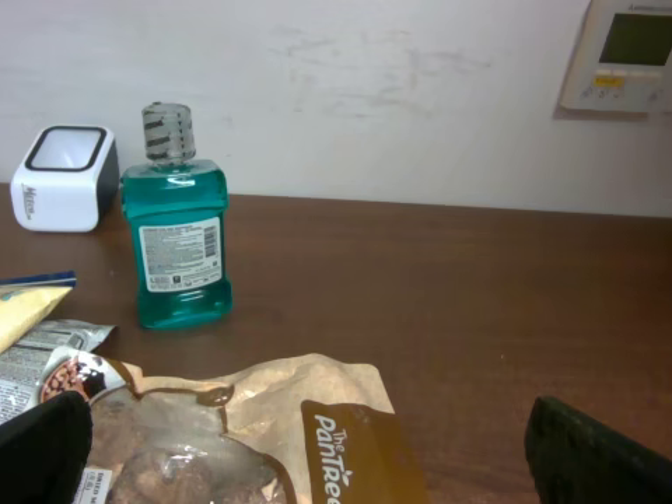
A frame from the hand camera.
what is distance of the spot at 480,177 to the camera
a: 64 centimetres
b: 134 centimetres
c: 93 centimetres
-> a: 64 centimetres
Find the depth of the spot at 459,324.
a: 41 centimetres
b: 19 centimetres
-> a: 41 centimetres
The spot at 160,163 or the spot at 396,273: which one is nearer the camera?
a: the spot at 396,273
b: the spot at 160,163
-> b: the spot at 160,163
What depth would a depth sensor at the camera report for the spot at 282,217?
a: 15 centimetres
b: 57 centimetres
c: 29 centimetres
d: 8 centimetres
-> b: 57 centimetres
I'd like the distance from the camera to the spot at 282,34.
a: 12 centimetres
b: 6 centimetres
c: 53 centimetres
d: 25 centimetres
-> c: 53 centimetres
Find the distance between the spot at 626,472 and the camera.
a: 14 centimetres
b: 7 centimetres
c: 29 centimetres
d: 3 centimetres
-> b: 7 centimetres
